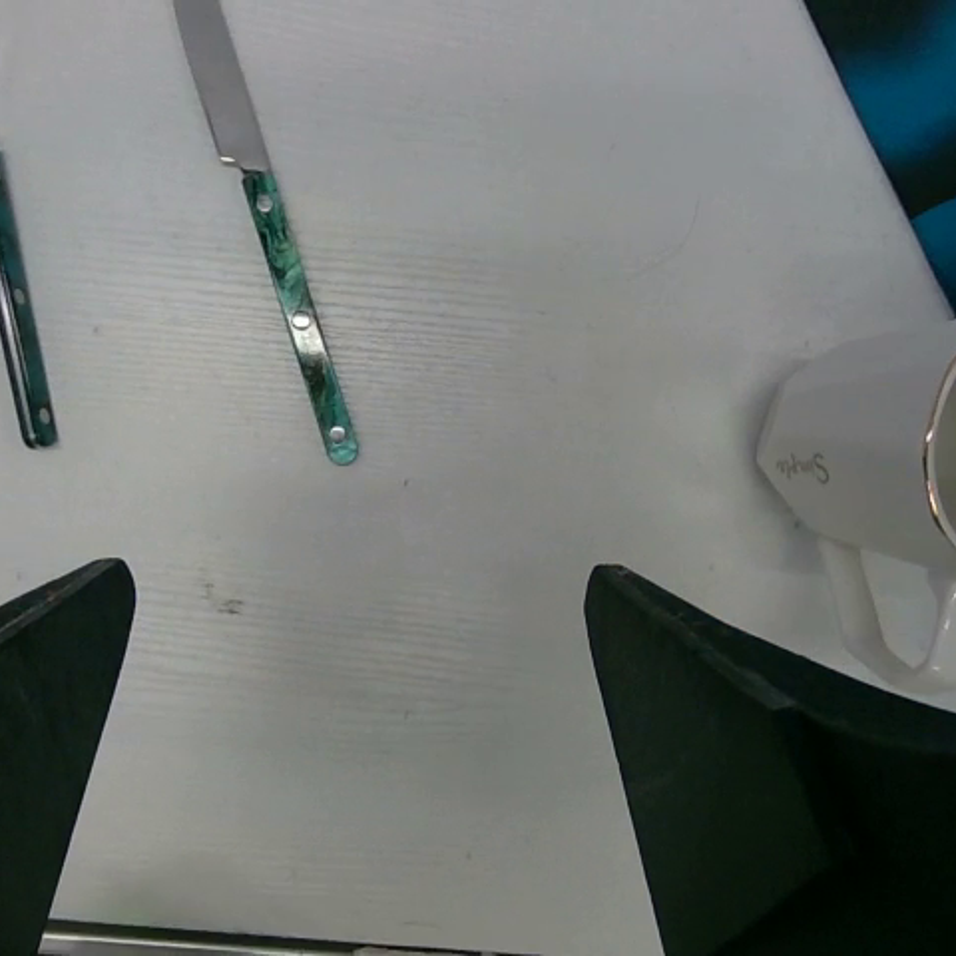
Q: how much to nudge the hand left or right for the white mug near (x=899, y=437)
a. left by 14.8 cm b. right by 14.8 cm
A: b.
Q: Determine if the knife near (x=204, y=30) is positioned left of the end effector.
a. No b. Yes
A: b.
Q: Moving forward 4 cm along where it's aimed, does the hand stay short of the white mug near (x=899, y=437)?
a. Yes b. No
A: a.
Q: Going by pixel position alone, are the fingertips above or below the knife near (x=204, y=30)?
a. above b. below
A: b.
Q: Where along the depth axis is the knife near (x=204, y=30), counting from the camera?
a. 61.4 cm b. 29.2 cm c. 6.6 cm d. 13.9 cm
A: b.
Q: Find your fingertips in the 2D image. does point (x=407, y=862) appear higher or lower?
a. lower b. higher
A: a.
